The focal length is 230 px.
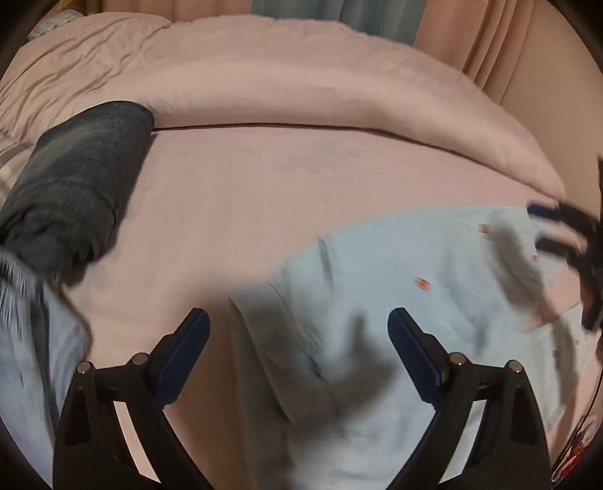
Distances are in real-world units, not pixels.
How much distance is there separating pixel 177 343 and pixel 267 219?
15.0 cm

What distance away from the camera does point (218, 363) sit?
14.0 cm

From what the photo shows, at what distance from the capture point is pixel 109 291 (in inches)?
5.83

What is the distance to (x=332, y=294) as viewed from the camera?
0.523 ft

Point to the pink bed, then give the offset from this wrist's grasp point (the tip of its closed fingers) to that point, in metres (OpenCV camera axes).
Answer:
[264, 196], offset (-0.037, -0.085, 0.093)

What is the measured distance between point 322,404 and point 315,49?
0.437 metres

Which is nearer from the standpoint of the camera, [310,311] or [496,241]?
[310,311]

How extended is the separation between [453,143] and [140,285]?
46.4cm

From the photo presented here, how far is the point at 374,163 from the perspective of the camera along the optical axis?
279 millimetres

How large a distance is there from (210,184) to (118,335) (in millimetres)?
172

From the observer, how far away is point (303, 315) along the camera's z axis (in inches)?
5.86

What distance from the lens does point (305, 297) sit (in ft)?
0.513

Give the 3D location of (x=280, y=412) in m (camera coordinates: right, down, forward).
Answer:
(-0.014, 0.109, 0.125)

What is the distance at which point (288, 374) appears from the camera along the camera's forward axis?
0.136m

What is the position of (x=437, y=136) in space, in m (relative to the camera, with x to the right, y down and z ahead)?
(0.216, -0.177, 0.294)

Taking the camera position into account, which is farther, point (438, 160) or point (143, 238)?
point (438, 160)

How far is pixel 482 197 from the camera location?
0.959 feet
